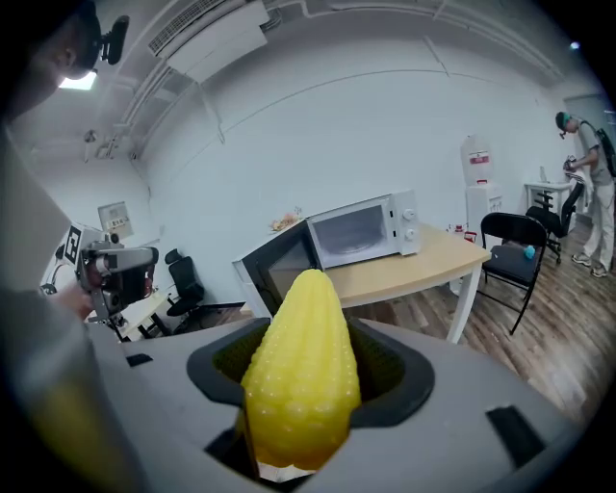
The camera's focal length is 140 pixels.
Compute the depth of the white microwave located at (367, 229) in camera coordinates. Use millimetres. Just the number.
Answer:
671
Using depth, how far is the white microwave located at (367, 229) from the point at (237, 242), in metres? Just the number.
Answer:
1.434
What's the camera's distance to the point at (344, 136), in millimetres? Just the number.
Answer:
1071
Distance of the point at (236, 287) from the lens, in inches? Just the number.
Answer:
72.4
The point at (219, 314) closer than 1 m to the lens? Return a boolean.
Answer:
False
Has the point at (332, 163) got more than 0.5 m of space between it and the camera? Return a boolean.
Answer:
True
